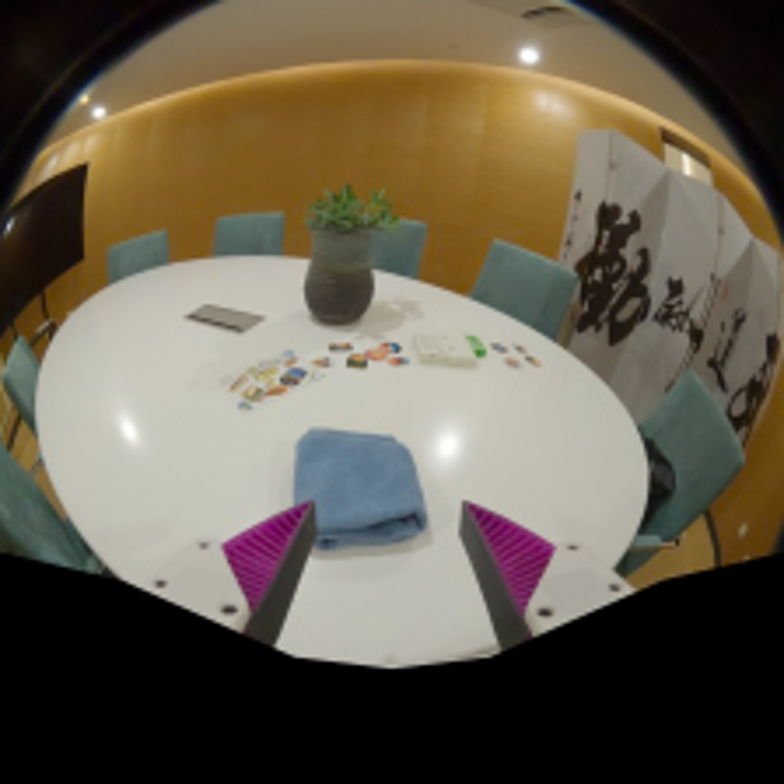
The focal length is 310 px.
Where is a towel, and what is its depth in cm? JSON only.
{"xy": [365, 488], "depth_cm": 39.3}
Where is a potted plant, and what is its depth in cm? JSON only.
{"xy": [337, 285], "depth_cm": 76.3}
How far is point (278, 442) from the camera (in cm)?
50.0
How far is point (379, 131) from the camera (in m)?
2.08
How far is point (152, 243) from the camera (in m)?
1.34
